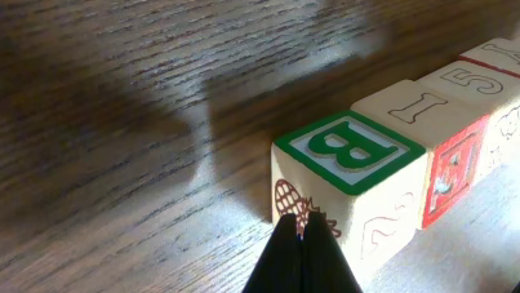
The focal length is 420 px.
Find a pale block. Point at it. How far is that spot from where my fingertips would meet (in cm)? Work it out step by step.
Where the fingertips would meet: at (301, 234), depth ≈ 9.5 cm
Pale block: at (483, 87), depth ≈ 13.8 cm
Ahead = object depth - fingertip depth = 13.8 - 9.5 = 4.3 cm
Right of the fingertips ≈ 5.9 cm
Down from the fingertips ≈ -3.3 cm
Total distance = √(ahead² + right² + down²) = √(4.3² + 5.9² + (-3.3)²) = 8.0 cm
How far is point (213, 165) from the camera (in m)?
0.10
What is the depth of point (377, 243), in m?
0.10
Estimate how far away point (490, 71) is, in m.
0.15
